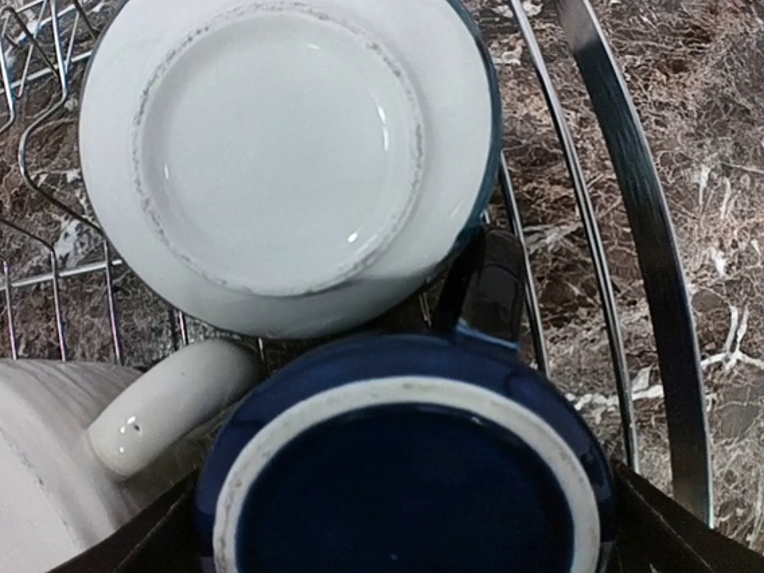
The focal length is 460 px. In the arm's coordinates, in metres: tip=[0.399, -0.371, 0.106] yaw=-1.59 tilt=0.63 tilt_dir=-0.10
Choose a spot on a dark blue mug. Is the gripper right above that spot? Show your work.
Dark blue mug: at (392, 452)
Spot straight below the gripper: (408, 496)
Gap right in the image ≈ -0.004 m
Gap up in the image ≈ 0.017 m
Image right, in the arm's axes = (cos(yaw), sin(yaw)) = (cos(-1.59), sin(-1.59)) = (-0.019, -1.000)
Image up, in the arm's axes = (-sin(yaw), cos(yaw)) = (1.000, -0.019)
Move = gap right * image right + gap up * image up = -0.004 * (-0.019, -1.000) + 0.017 * (1.000, -0.019) = (0.017, 0.004) m
Goal = tip + move = (0.399, -0.371) + (0.017, 0.004) = (0.416, -0.367) m
Length of the move = sqrt(0.017^2 + 0.004^2) = 0.017 m
Lined up (within 0.02 m)? 0.017 < 0.02, so yes
